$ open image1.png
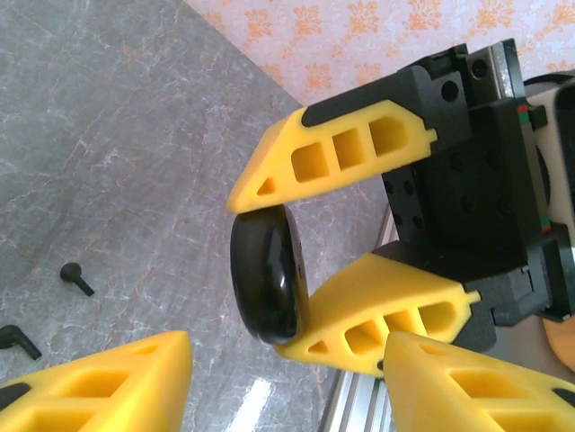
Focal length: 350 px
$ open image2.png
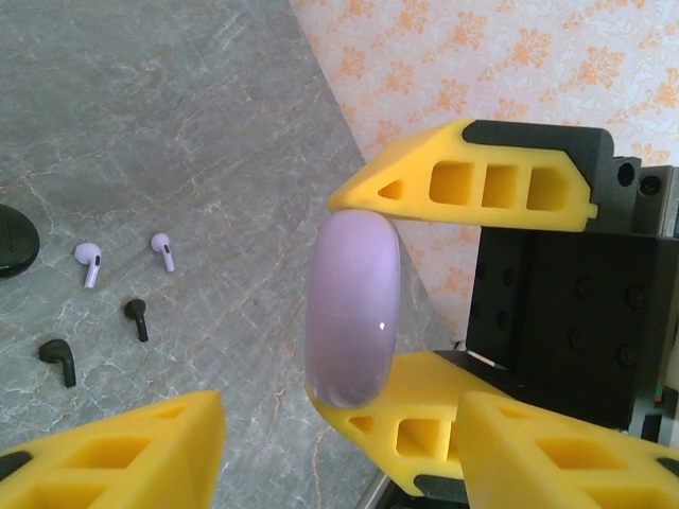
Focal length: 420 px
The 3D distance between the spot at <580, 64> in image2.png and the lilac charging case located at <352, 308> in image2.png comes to 64 cm.
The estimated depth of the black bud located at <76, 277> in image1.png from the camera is 28 cm.
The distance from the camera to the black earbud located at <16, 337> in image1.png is 24 cm.
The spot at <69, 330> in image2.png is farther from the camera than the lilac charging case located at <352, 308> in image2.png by 19 cm.
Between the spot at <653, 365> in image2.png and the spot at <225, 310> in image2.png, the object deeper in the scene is the spot at <225, 310> in image2.png.
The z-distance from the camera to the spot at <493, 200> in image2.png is 11 cm.
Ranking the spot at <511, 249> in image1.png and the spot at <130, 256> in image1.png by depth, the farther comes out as the spot at <130, 256> in image1.png.
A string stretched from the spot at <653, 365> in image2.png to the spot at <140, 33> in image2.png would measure 49 cm.
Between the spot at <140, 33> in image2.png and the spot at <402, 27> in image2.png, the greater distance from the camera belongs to the spot at <402, 27> in image2.png.
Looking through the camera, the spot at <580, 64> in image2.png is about 56 cm away.
